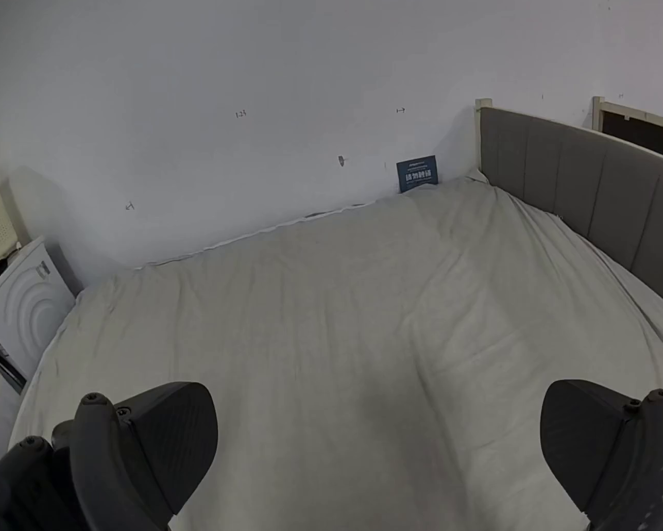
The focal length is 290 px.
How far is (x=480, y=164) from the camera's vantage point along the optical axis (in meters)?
1.043

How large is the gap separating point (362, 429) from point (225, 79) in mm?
1154

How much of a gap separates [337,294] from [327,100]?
0.741 meters

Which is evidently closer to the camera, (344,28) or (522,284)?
(522,284)

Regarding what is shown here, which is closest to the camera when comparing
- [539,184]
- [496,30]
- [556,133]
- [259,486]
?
[259,486]

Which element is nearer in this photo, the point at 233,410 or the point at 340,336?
the point at 233,410

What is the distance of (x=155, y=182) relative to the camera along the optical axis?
1.090m

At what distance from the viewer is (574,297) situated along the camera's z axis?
46.7 cm

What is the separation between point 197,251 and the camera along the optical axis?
127.4 cm

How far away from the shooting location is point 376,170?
1.154 metres

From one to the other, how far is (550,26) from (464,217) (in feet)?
3.673

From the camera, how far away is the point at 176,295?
0.894 meters

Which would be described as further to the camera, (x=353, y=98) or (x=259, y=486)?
(x=353, y=98)

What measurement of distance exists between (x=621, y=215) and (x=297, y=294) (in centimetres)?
82.0

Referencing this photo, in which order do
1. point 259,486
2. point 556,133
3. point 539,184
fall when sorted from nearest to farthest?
point 259,486, point 556,133, point 539,184

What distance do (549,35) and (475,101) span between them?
587mm

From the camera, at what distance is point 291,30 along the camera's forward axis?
0.831m

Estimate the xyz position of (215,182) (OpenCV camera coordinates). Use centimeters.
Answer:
(-48.5, -32.8, 112.1)

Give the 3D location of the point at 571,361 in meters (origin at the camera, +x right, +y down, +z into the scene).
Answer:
(0.414, 0.184, 0.382)

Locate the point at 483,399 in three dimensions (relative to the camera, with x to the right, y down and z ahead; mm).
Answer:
(240, 228, 408)

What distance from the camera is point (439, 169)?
45.82 inches

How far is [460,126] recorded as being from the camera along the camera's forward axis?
3.489ft

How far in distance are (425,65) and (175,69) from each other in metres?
0.979
